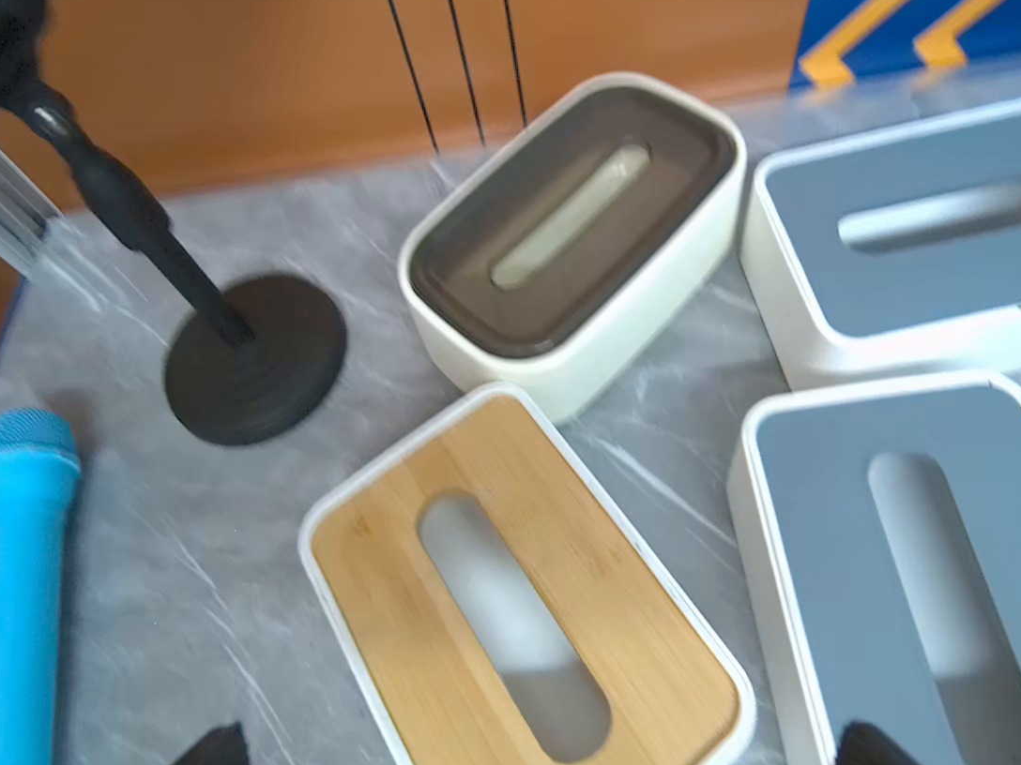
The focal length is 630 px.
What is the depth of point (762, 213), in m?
0.348
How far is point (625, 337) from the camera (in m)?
0.337
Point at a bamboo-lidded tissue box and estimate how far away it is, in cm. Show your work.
Pixel: (556, 685)
Endpoints: (390, 750), (650, 552)
Size in pixels = sqrt((650 - 390)^2 + (750 - 552)^2) = 327 px
Actual size ≈ 12.7 cm
Distance from the camera = focal length * actual size / size in pixels = 630 * 12.7 / 327 = 24.5 cm
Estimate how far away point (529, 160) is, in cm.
36.2
